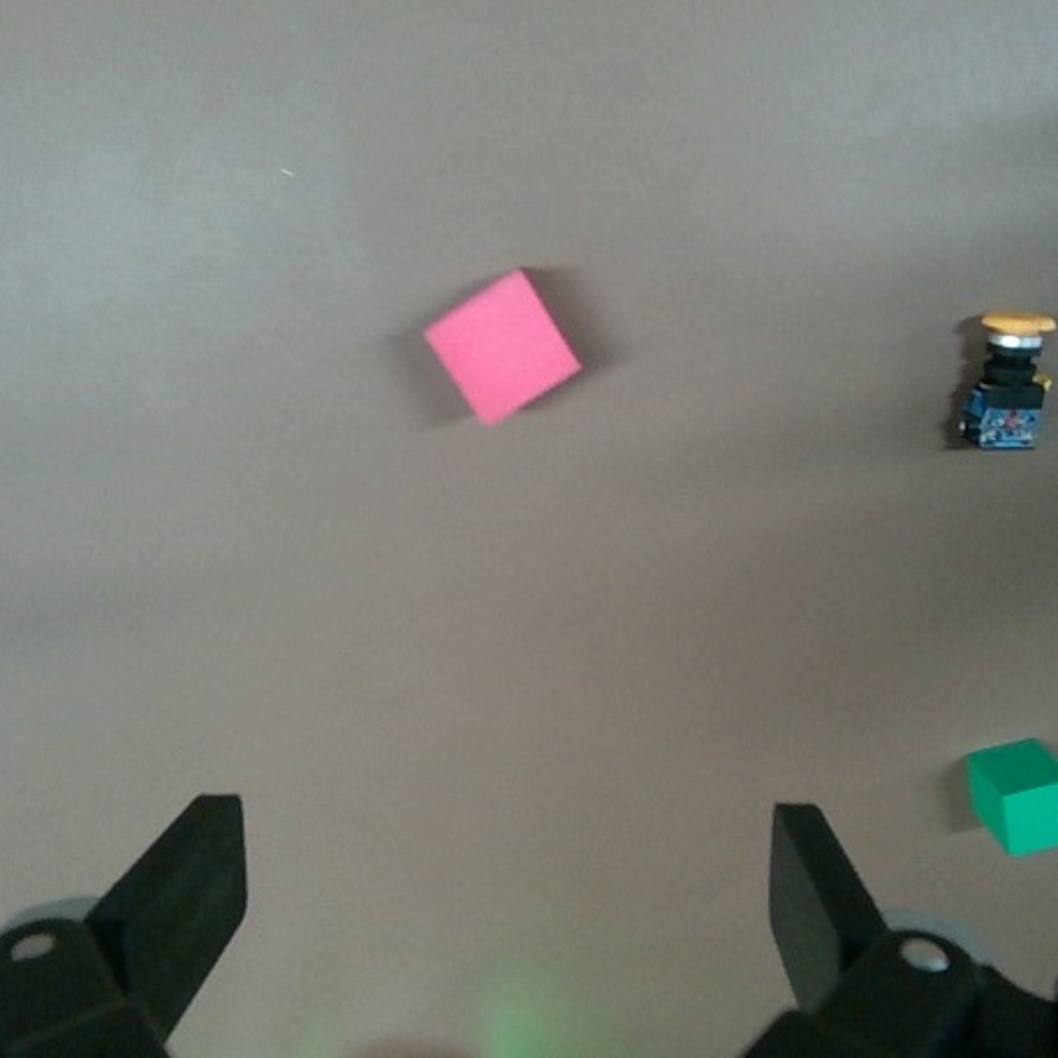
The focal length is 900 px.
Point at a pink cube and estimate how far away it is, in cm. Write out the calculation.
Location: (498, 341)
Endpoints: (470, 298), (535, 397)
Apparent size = √((535 − 470)² + (397 − 298)²) = 118 px
Physical size ≈ 6.0 cm
Depth = focal length × physical size ÷ apparent size = 900 × 6.0 ÷ 118 = 45.8 cm
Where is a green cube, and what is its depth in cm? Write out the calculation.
Location: (1024, 792)
Endpoints: (1013, 744), (1038, 850)
Apparent size = √((1038 − 1013)² + (850 − 744)²) = 109 px
Physical size ≈ 6.8 cm
Depth = focal length × physical size ÷ apparent size = 900 × 6.8 ÷ 109 = 56.1 cm
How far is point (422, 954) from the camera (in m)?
0.647
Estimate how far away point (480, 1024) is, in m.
0.669
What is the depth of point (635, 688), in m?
0.593
